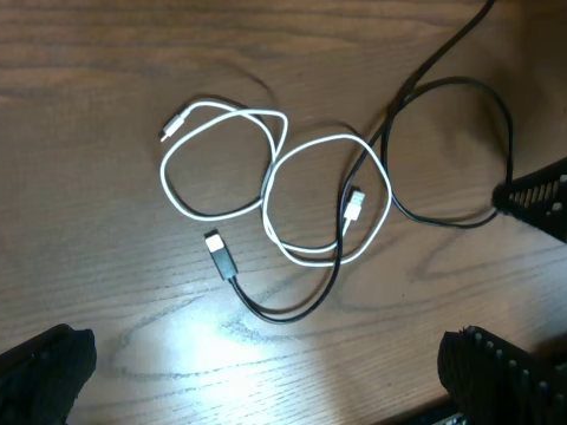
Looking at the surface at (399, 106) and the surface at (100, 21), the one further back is the surface at (399, 106).
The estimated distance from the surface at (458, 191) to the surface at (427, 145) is 6.2 centimetres.
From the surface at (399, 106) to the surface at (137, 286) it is 27.5 centimetres.
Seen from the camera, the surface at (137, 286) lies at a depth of 30.7 centimetres.
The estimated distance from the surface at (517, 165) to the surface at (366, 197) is 18.0 centimetres.
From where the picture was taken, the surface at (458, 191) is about 39.2 centimetres away.
